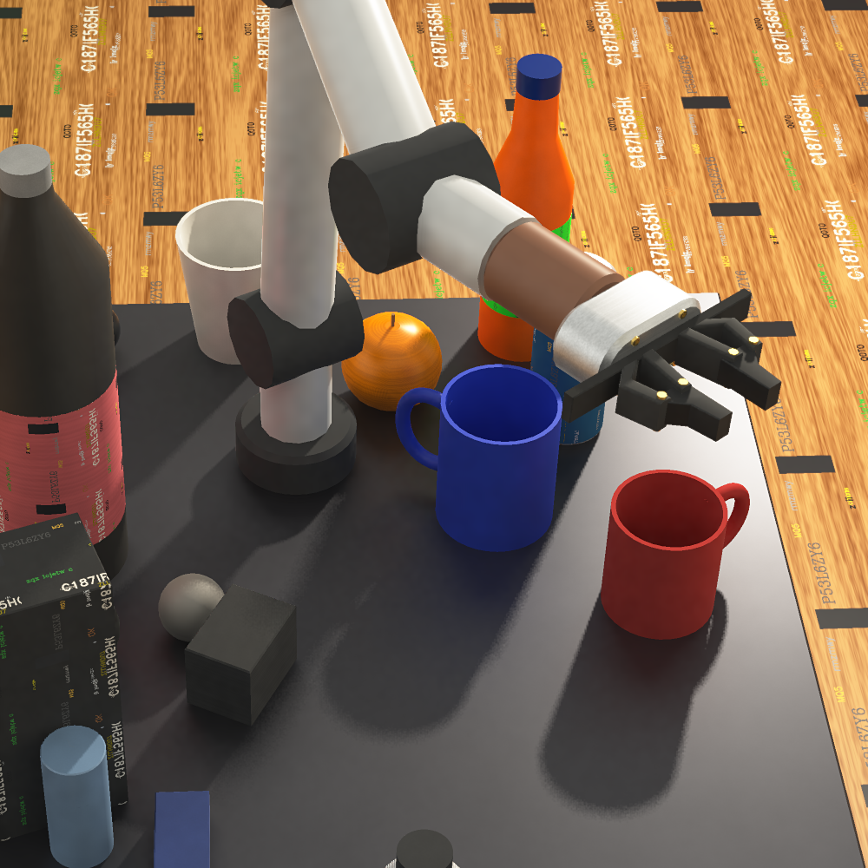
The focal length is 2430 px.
Straight-line distance, the mug seen at (489, 474) to the cylinder seen at (77, 796): 35 cm.
The camera is separated from the ball seen at (187, 604) by 150 cm.
Of point (83, 817) and point (596, 251), the one with the larger depth is point (596, 251).
Relative to the camera, the cylinder seen at (77, 796) sits at a depth of 135 cm.
The range from the camera to the mug seen at (489, 474) is 155 cm.
Between point (493, 221) and point (398, 291), the object deeper in the scene is point (398, 291).
The picture puts point (193, 857) at a depth of 137 cm.
